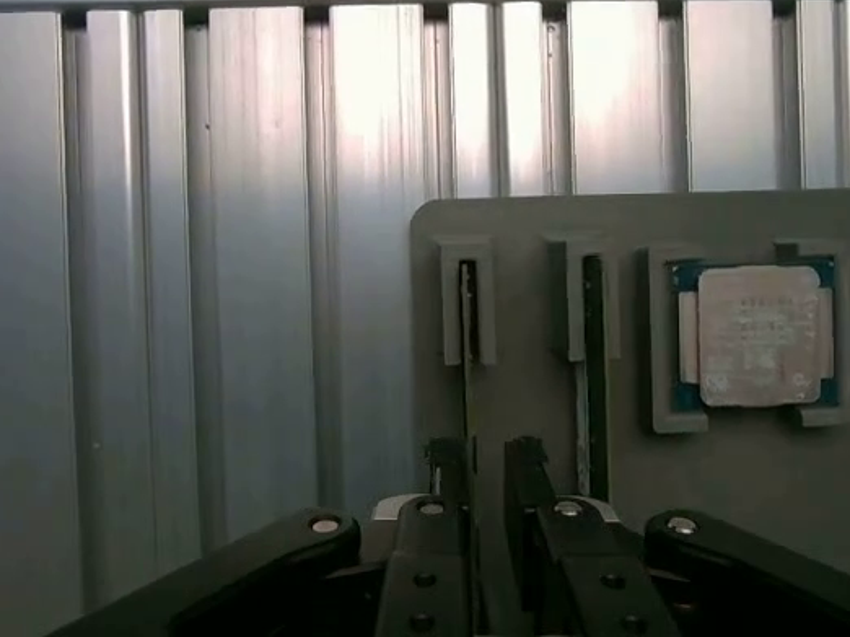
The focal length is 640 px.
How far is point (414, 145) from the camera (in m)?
0.213
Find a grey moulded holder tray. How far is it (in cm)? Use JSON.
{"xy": [578, 328], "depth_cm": 18.5}
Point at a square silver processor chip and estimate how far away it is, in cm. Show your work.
Position in the image: (759, 315)
Edge pixels: (762, 266), (762, 406)
Size in pixels = 406 − 266 = 140 px
Physical size ≈ 4.3 cm
Depth = focal length × physical size ÷ size in pixels = 640 × 4.3 ÷ 140 = 19.7 cm
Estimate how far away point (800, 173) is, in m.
0.217
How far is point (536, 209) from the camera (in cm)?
20.8
